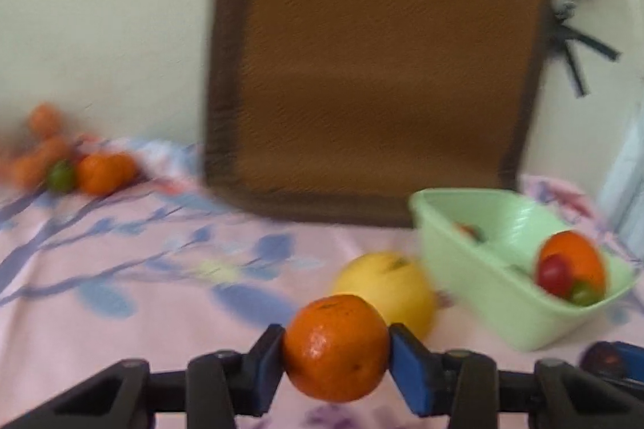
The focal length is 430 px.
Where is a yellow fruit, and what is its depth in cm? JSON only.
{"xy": [390, 281], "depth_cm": 22.4}
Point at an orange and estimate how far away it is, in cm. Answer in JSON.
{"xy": [336, 341], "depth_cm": 12.6}
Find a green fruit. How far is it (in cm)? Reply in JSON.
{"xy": [60, 179], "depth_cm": 29.9}
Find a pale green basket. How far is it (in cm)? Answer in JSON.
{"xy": [489, 276], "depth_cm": 27.9}
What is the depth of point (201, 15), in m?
0.344
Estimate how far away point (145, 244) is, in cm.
28.1
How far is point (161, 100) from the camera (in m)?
0.377
